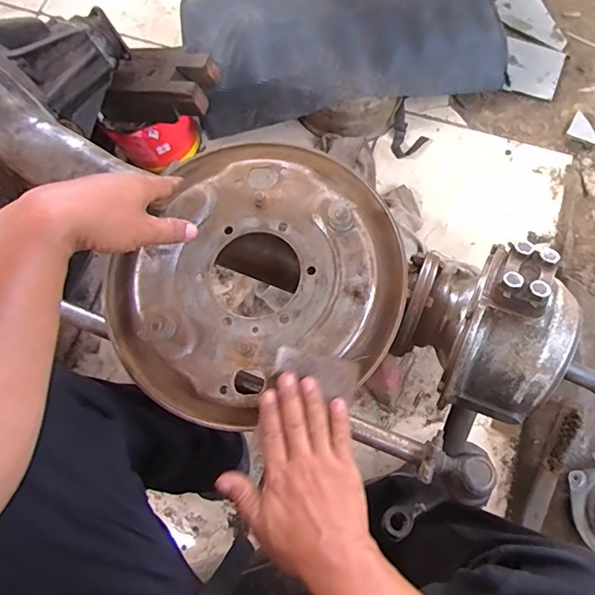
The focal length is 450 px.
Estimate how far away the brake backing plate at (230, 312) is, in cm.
46.7
